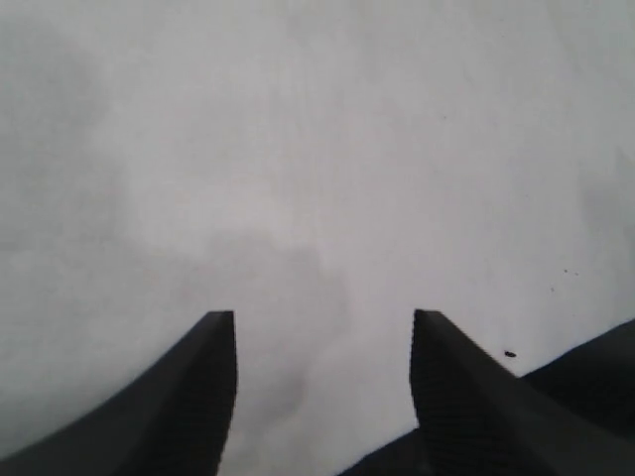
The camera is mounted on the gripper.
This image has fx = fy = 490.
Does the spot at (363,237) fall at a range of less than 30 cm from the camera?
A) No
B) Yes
B) Yes
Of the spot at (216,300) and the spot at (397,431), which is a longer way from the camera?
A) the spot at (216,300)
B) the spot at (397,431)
B) the spot at (397,431)
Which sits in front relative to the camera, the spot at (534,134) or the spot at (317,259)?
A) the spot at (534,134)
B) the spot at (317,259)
B) the spot at (317,259)
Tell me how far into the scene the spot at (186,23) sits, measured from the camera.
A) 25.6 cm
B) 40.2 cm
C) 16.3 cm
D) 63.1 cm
C) 16.3 cm
